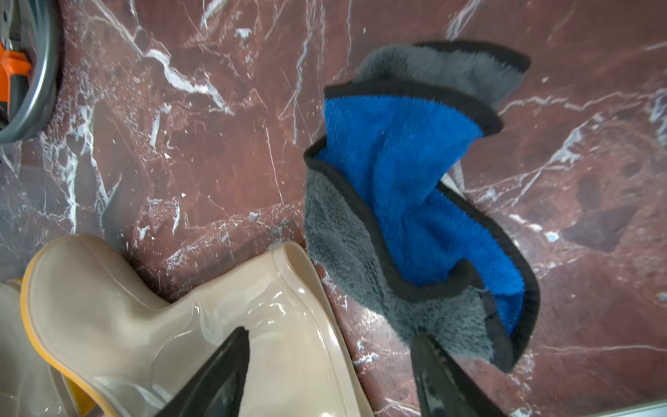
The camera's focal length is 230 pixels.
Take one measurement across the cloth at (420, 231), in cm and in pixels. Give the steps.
Actual size ≈ 13.7 cm
Edges: (413, 43), (425, 366)
Size in the image = √((425 − 413)² + (366 − 43)²) = 323 px
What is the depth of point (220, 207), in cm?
22.7
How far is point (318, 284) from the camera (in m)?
0.201
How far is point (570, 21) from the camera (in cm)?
12.2
